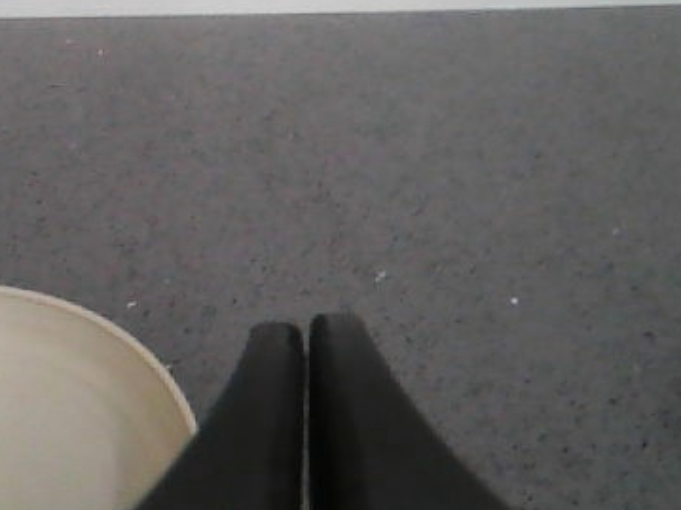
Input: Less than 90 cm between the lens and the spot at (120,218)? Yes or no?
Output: yes
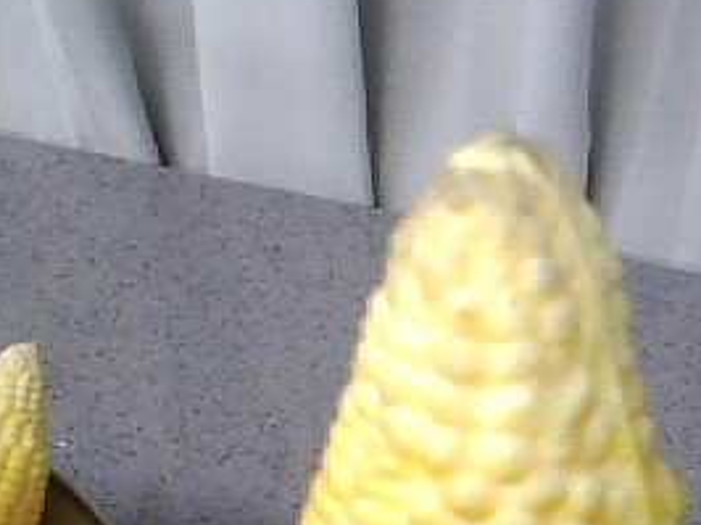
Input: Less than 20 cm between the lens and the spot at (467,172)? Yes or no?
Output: yes
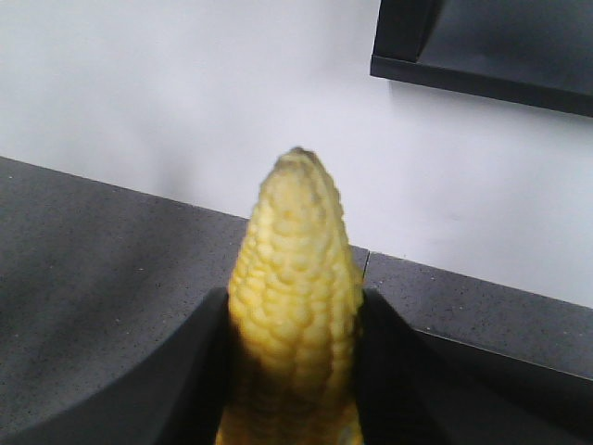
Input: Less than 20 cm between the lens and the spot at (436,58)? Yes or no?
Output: no
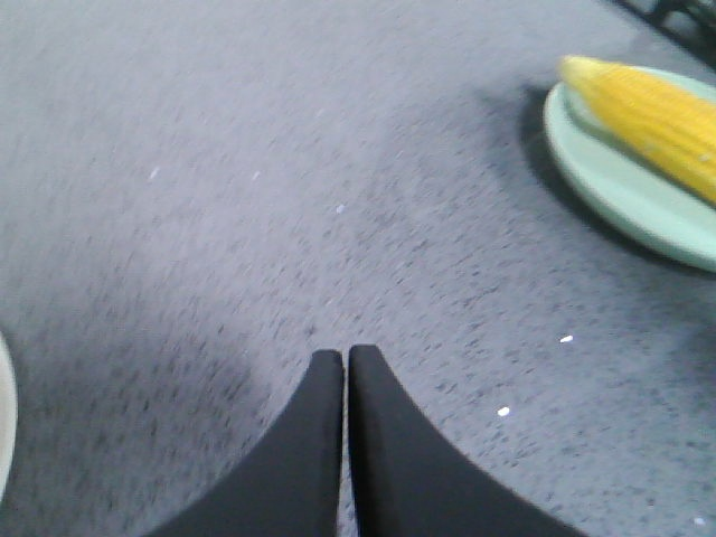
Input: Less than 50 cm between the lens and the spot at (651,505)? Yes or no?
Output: yes
